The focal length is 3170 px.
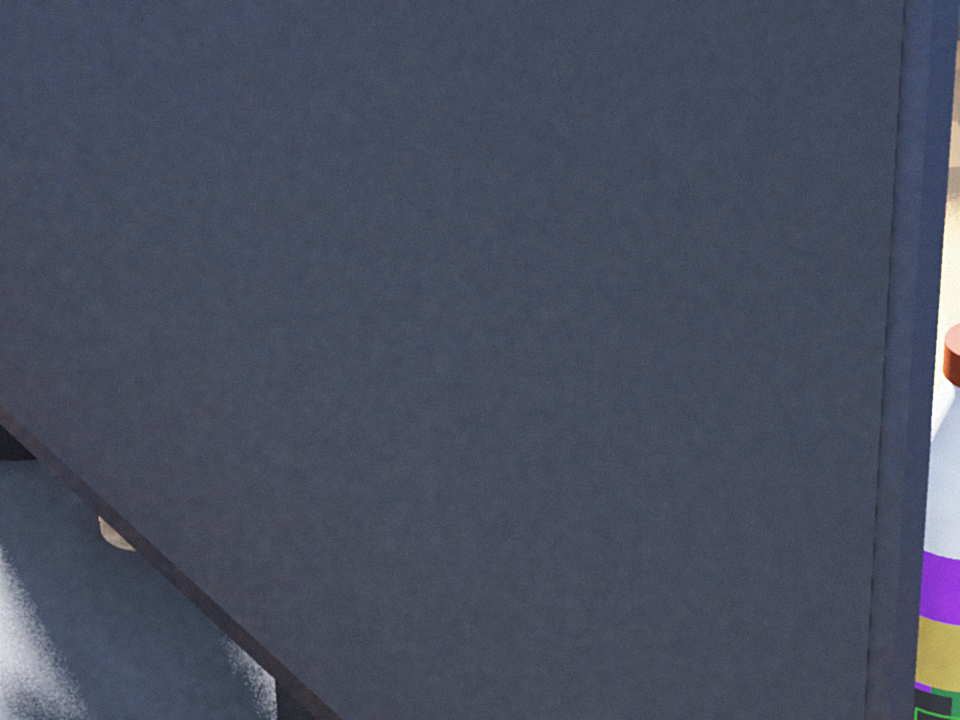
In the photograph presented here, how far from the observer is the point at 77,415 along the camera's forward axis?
1.194 m

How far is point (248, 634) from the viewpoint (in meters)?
1.121

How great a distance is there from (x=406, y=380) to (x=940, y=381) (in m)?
0.532

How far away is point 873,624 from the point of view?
0.792 meters

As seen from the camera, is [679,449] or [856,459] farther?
[679,449]

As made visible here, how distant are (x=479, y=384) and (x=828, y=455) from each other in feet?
0.540

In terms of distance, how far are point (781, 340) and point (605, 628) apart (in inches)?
5.83

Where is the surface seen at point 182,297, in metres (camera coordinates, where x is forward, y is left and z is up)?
(1.082, 0.102, 0.021)

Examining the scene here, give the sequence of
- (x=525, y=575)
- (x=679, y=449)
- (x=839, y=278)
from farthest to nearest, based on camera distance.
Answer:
(x=525, y=575) → (x=679, y=449) → (x=839, y=278)

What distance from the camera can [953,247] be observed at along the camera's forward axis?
5.093 ft

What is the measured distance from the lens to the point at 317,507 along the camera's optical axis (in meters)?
1.041

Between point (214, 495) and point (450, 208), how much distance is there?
0.236 meters

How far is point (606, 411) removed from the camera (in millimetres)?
869

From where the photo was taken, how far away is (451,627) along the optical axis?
3.235ft

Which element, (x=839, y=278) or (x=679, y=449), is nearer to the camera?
(x=839, y=278)

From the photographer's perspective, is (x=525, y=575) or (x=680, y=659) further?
(x=525, y=575)

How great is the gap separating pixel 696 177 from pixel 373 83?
0.513 feet

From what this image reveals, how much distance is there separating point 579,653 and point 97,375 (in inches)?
12.11

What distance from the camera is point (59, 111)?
1.123 meters

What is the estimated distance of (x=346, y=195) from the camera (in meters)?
0.959

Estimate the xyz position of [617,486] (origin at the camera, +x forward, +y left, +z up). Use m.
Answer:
(0.876, -0.038, -0.035)

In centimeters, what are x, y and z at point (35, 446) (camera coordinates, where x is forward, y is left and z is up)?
(124.2, 17.4, -3.4)

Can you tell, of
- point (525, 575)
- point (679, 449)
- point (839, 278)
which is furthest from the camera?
point (525, 575)
